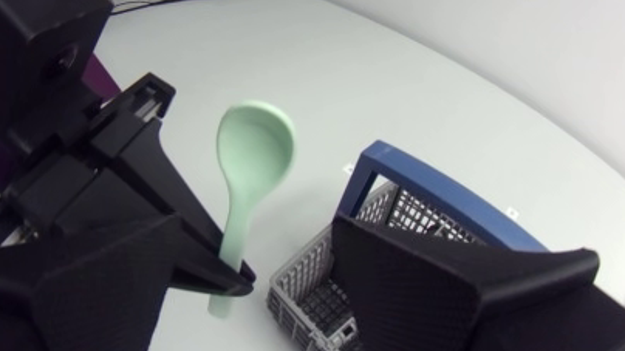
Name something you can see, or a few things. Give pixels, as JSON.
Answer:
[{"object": "spoon", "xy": [251, 169]}]

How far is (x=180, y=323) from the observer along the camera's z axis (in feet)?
1.034

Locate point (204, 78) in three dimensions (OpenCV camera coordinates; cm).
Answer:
(-18.5, -16.8, 57.2)

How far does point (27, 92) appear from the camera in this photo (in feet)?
0.269

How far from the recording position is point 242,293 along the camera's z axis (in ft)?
0.456

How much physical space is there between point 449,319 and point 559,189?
0.532 m

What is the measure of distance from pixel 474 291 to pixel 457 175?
1.467ft

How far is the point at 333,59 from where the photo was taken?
2.039ft

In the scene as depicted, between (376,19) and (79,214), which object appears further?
(376,19)

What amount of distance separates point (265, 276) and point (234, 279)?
23.5cm

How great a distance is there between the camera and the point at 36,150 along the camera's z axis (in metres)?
0.092

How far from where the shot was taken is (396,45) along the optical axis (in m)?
0.670

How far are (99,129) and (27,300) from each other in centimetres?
10.7

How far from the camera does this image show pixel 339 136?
49.4cm

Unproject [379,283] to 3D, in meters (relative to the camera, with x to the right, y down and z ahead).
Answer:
(0.017, 0.027, 0.085)

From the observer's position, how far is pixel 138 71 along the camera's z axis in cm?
58.2

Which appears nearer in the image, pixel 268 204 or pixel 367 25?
pixel 268 204
